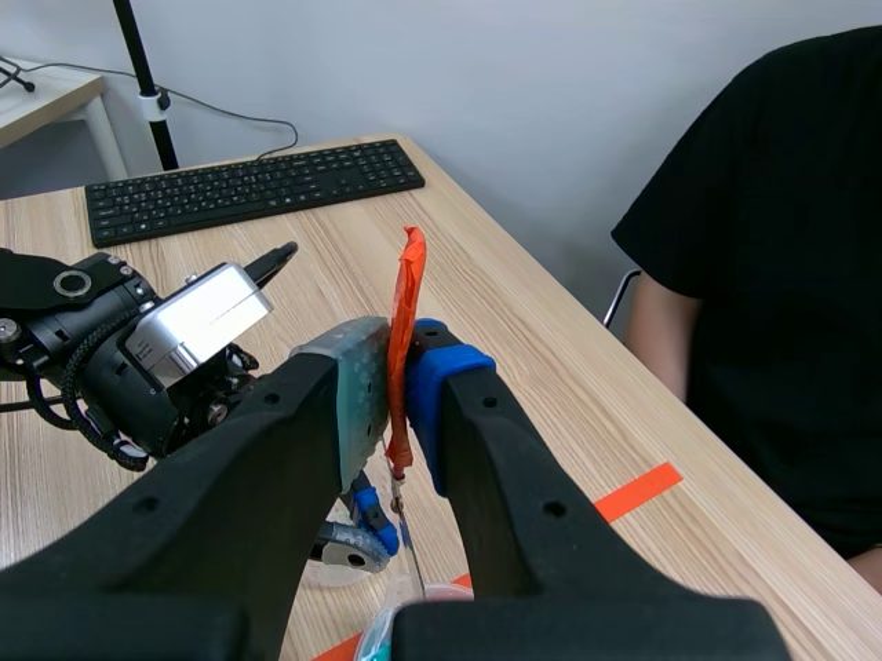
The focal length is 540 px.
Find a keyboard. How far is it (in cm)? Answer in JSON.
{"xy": [172, 203], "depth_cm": 65.9}
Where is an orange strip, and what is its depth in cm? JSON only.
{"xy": [653, 482], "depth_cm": 46.6}
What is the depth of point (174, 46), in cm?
82.8
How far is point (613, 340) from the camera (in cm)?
58.3
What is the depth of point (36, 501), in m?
0.407
